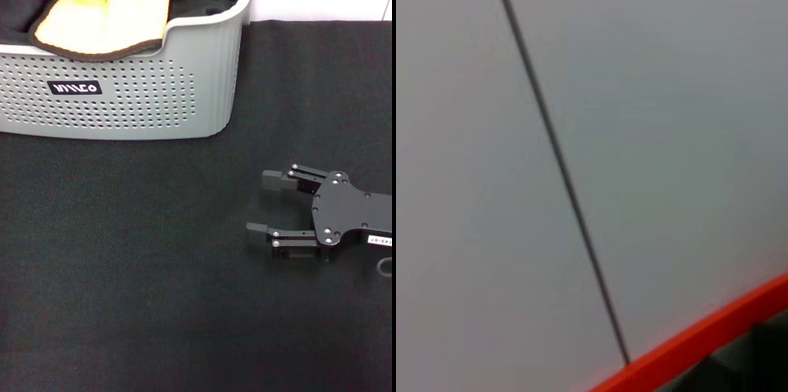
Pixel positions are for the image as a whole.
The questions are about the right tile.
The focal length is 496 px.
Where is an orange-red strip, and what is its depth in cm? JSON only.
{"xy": [710, 335], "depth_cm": 46.7}
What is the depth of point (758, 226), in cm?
48.3
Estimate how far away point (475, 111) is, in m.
0.345
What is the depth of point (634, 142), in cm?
40.2
